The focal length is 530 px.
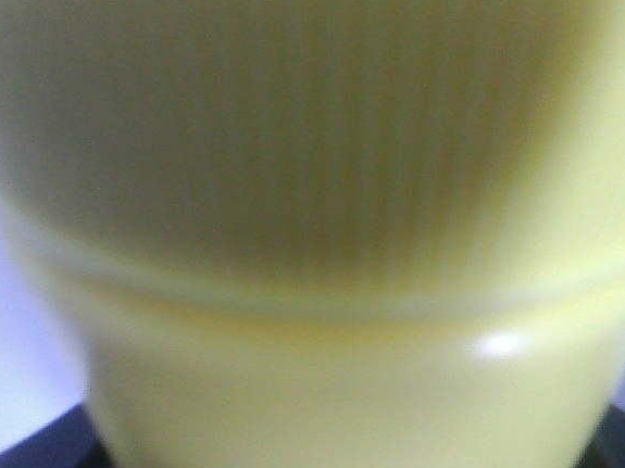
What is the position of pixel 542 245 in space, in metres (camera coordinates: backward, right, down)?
(-0.125, 0.054, 0.003)

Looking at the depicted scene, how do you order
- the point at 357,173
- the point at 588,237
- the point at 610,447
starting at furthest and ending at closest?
1. the point at 588,237
2. the point at 357,173
3. the point at 610,447

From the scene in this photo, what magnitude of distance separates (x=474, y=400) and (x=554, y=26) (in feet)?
0.188

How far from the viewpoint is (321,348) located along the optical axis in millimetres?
65

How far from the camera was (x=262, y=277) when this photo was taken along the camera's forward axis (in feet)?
0.263

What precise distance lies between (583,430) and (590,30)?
2.38 inches

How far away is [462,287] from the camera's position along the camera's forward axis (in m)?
0.092

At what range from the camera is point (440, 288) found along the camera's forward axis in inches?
3.49

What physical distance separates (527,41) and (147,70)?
0.185 feet

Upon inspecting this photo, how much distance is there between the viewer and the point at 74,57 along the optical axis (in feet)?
0.249

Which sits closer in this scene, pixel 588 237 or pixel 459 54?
pixel 459 54

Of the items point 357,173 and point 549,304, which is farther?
point 549,304

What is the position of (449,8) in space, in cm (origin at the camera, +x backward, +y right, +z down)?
(-7.3, 1.9, -3.1)

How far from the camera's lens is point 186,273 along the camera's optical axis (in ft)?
0.261

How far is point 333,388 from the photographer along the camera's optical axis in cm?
7.0

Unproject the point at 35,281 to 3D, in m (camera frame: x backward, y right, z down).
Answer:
(-0.121, -0.061, 0.010)

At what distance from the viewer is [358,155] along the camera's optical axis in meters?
0.084

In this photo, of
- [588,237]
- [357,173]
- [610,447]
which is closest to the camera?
[610,447]

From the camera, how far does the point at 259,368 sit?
2.95 inches

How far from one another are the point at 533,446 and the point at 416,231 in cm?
3.5

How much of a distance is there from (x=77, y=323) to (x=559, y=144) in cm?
8.9

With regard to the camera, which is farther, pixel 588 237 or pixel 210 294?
pixel 588 237
